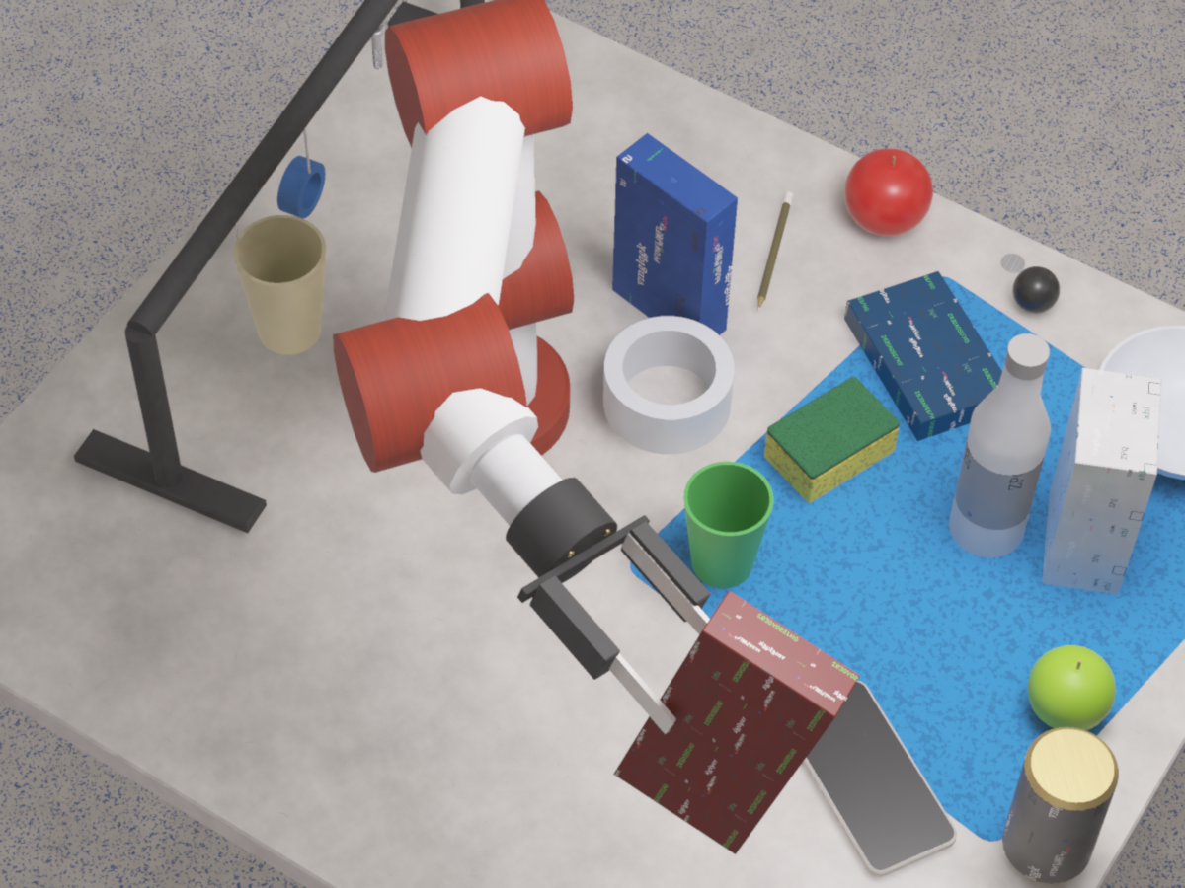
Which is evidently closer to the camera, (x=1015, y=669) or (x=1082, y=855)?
(x=1082, y=855)

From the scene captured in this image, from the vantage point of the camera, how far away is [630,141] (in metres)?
2.378

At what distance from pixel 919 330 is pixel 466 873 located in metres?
0.607

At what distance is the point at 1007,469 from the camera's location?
2026 mm

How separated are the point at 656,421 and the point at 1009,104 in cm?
133.4

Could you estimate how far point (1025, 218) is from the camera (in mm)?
3221

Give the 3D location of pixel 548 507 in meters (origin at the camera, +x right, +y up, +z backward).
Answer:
(-0.029, -0.042, -1.755)

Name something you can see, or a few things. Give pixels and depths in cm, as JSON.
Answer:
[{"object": "sponge", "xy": [831, 439], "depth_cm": 214.2}, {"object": "ball", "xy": [1036, 289], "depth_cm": 224.0}]

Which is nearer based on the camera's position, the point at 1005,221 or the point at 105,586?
the point at 105,586

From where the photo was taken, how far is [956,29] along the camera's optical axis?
3403 millimetres

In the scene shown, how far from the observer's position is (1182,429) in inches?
86.47

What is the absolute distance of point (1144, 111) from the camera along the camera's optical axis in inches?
130.87

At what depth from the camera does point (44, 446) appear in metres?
2.177

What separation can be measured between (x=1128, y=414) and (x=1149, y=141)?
1.370m

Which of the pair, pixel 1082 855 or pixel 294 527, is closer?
pixel 1082 855

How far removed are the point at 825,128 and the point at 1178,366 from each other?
1.147 metres

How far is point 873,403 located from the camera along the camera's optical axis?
85.17 inches

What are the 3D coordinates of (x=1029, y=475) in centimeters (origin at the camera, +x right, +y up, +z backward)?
(33.2, -2.4, -204.0)
